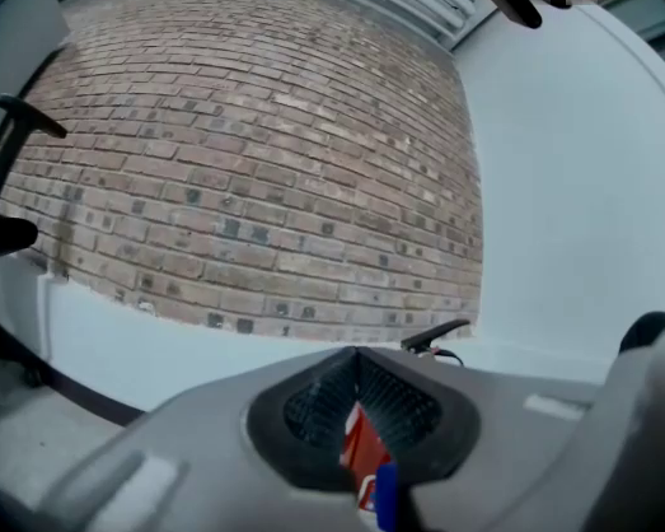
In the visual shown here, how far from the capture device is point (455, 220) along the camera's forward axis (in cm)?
69.0

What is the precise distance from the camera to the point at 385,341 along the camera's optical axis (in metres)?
0.571

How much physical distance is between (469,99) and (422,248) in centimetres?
115.8

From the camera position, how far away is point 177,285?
40.1 cm

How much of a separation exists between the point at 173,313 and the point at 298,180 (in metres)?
0.473

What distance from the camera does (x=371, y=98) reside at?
58.3cm

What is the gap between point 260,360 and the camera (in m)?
0.442

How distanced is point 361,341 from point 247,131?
27.38 inches

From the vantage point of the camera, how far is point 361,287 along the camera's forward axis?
550mm

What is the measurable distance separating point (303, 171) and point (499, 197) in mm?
887

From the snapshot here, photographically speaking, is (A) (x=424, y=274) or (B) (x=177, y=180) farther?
(A) (x=424, y=274)

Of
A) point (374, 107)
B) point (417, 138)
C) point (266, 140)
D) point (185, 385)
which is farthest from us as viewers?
point (417, 138)

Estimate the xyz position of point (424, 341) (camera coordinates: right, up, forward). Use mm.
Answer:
(110, -94, 212)

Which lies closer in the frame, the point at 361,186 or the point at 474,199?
the point at 361,186

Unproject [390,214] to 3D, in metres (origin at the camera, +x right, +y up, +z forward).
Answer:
(0.189, 0.167, 0.588)

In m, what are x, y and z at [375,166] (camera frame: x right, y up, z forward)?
(0.141, 0.331, 0.576)

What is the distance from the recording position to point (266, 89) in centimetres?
46.2

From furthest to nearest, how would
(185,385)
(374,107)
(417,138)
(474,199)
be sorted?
(474,199) > (417,138) > (374,107) > (185,385)

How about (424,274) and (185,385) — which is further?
(424,274)

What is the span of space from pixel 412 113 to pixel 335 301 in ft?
2.739

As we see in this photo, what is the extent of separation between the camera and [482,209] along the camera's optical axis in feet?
2.506

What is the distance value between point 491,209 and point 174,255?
3.976 feet

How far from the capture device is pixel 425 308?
62.4 cm
